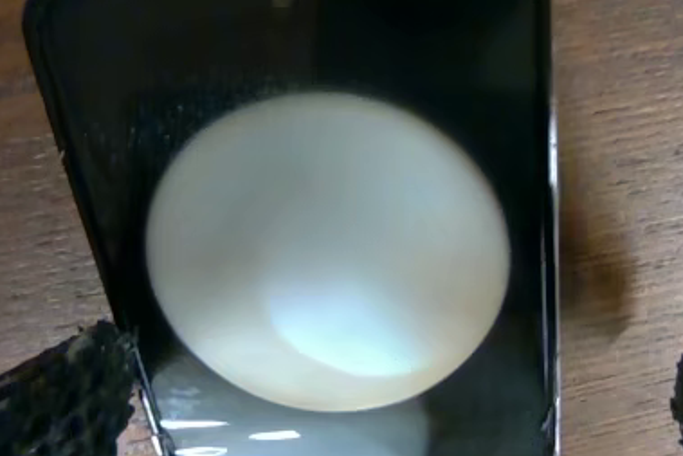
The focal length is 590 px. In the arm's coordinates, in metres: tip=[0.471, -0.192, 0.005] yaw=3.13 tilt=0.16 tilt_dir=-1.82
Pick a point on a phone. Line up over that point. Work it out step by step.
Phone: at (391, 20)
Where the gripper would land: (409, 367)
Gap right in the image: about -0.004 m
Gap up in the image: about 0.054 m
Image right, in the arm's axes = (cos(yaw), sin(yaw)) = (cos(3.13), sin(3.13)) = (-1.000, 0.012)
Image up, in the arm's axes = (-sin(yaw), cos(yaw)) = (-0.012, -1.000)
Move = gap right * image right + gap up * image up = -0.004 * (-1.000, 0.012) + 0.054 * (-0.012, -1.000) = (0.003, -0.054) m
New position = tip + move = (0.471, -0.192) + (0.003, -0.054) = (0.474, -0.246) m
Distance to move = sqrt(0.003^2 + (-0.054)^2) = 0.054 m
Lined up before the move (within 0.02 m)? 0.054 >= 0.02, so no
